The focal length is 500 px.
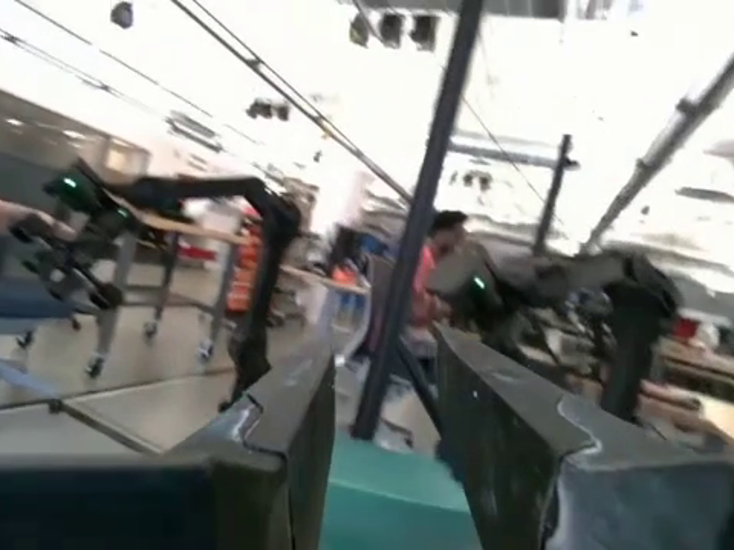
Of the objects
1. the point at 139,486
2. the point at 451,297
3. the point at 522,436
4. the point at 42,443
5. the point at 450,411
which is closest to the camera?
the point at 139,486

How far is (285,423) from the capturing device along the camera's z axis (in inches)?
2.56

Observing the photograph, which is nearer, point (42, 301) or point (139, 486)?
point (139, 486)

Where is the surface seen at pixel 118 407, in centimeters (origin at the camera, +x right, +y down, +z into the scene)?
(-133.3, 70.9, 257.1)

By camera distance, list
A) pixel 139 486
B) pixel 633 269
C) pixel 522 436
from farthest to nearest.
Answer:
pixel 633 269 > pixel 522 436 > pixel 139 486

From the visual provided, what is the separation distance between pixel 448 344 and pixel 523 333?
48.7 centimetres

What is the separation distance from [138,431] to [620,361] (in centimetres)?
231.2

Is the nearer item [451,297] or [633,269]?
[451,297]

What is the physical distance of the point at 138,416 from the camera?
100.18 inches

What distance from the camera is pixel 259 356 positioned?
2.948 feet

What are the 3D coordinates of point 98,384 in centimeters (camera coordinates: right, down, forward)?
(-155.3, 63.3, 276.5)

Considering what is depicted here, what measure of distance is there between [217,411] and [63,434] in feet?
3.108

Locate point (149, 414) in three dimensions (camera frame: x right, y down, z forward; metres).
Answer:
(-1.178, 0.755, 2.604)

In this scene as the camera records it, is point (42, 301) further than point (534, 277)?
Yes

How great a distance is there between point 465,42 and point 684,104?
2.661 m

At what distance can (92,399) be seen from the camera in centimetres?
255.1

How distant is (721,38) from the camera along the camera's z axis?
2277mm

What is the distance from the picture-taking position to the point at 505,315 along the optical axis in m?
0.547

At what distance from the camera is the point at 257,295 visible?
87.0 centimetres

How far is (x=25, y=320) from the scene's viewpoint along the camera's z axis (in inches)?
84.96

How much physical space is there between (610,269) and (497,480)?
64.8 cm

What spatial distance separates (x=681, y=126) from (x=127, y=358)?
3779 millimetres

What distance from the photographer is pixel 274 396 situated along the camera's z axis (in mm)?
73
